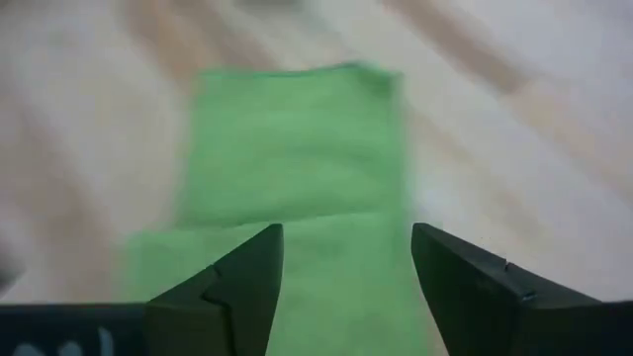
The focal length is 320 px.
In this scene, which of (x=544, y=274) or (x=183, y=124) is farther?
(x=183, y=124)

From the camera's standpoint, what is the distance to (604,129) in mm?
207

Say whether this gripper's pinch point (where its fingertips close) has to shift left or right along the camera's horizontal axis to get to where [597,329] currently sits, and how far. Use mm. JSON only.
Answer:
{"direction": "right", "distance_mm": 28}

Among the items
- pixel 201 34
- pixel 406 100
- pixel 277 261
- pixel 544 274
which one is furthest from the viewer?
pixel 201 34

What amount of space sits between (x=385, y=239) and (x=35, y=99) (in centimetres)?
28.2

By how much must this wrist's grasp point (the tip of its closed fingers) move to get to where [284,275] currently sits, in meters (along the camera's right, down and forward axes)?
(-0.030, 0.039, 0.083)

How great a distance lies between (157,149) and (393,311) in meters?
0.187

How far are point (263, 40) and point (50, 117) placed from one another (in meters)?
0.171

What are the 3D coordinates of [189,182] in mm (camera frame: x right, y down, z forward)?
(-85, 2, 215)

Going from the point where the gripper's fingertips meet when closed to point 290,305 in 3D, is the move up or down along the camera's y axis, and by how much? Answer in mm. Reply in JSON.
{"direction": "down", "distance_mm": 55}

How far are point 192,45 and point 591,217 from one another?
0.981 feet

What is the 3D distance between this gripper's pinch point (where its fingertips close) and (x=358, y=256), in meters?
0.089

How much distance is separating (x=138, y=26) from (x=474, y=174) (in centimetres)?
28.2

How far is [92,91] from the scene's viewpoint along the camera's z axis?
0.801 feet

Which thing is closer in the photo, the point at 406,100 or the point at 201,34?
the point at 406,100

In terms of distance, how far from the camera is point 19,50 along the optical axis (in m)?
0.262

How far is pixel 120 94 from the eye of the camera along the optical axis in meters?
0.242

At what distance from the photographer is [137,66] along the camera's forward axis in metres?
0.249

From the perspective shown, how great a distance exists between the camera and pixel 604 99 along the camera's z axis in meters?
0.214

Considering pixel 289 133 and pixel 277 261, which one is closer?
pixel 277 261

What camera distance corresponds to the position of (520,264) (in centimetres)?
18.5

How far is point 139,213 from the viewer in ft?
0.691

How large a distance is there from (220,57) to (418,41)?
0.151 meters

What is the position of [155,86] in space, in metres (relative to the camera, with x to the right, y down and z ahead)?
(-0.122, -0.070, 0.242)

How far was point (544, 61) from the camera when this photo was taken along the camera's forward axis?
0.226 m

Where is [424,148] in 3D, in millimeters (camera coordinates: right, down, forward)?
(71, -20, 211)

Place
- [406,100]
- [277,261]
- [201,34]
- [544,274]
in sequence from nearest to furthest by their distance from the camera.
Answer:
1. [277,261]
2. [544,274]
3. [406,100]
4. [201,34]
